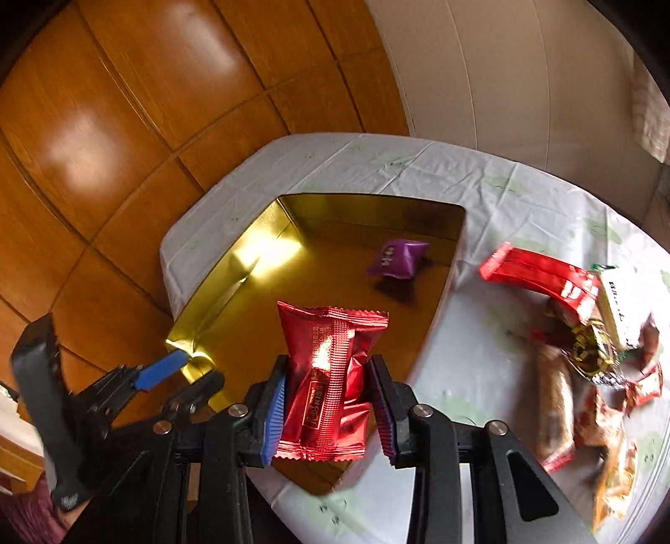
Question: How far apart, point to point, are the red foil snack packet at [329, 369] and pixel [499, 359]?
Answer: My estimate is 6.5 inches.

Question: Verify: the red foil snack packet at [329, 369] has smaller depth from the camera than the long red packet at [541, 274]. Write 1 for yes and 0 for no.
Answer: 1

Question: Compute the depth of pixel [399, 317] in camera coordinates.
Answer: I'd estimate 9.3 inches.

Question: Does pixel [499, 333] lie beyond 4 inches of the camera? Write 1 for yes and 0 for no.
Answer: 1

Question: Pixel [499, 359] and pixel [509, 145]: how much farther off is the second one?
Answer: Around 30.2 inches deeper.

